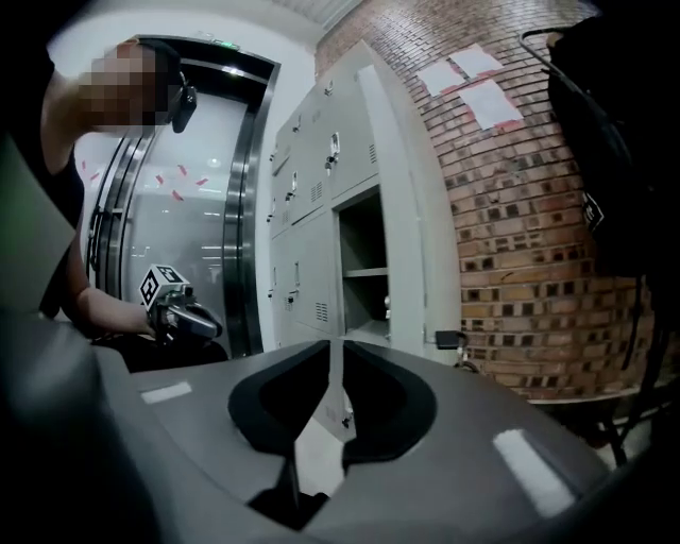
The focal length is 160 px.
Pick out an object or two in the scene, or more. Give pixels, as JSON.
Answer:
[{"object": "hanging dark bag", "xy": [616, 137]}, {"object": "brick wall", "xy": [509, 244]}]

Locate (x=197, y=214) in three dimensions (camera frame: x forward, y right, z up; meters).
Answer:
(0.856, -0.983, 0.371)

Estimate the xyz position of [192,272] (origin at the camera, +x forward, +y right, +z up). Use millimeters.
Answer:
(822, -951, -29)

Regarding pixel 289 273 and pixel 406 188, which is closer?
pixel 406 188

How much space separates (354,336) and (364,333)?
0.04m

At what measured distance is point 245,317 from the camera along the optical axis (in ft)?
3.09

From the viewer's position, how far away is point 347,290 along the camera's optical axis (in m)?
0.51

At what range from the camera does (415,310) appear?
31.0cm

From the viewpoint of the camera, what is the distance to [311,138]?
642 mm

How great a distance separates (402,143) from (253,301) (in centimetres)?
107.4

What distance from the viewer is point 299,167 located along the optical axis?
72.1 cm

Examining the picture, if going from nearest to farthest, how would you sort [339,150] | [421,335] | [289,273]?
[421,335]
[339,150]
[289,273]

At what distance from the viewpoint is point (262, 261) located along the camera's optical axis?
974 mm

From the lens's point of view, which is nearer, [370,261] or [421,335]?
[421,335]

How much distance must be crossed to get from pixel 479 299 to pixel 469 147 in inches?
23.32

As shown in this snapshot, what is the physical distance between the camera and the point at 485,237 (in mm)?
450

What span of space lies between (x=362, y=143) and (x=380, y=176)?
155 mm

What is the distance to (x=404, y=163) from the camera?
33.0 cm
